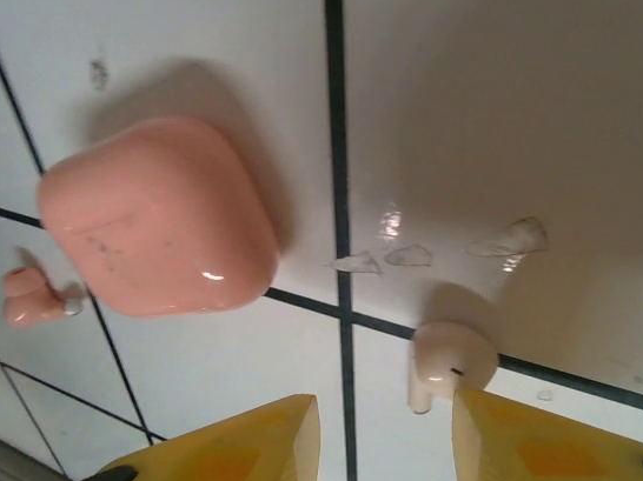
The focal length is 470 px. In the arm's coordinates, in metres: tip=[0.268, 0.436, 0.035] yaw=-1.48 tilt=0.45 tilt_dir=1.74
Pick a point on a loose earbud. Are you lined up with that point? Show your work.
Loose earbud: at (451, 360)
Spot straight below the gripper: (408, 374)
Error right in the picture: about 0.009 m
Error up in the picture: about 0.007 m
Picture right, in the arm's axes = (cos(yaw), sin(yaw)) = (cos(-1.48), sin(-1.48)) = (0.091, -0.996)
Picture up, in the arm's axes = (-sin(yaw), cos(yaw)) = (0.996, 0.091)
Move = error right * picture right + error up * picture up = 0.009 * (0.091, -0.996) + 0.007 * (0.996, 0.091) = (0.008, -0.008) m
Target = tip + move = (0.268, 0.436) + (0.008, -0.008) = (0.276, 0.428) m
Distance to move = sqrt(0.008^2 + (-0.008)^2) = 0.011 m
Lined up (within 0.02 m)? 0.011 < 0.02, so yes
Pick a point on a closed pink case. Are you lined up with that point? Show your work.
Closed pink case: at (157, 216)
Spot straight below the gripper: (408, 374)
Error right in the picture: about -0.050 m
Error up in the picture: about 0.036 m
Picture right, in the arm's axes = (cos(yaw), sin(yaw)) = (cos(-1.48), sin(-1.48)) = (0.091, -0.996)
Picture up, in the arm's axes = (-sin(yaw), cos(yaw)) = (0.996, 0.091)
Move = error right * picture right + error up * picture up = -0.050 * (0.091, -0.996) + 0.036 * (0.996, 0.091) = (0.031, 0.053) m
Target = tip + move = (0.268, 0.436) + (0.031, 0.053) = (0.299, 0.489) m
Distance to move = sqrt(0.031^2 + 0.053^2) = 0.061 m
Lined up (within 0.02 m)? 0.061 >= 0.02, so no
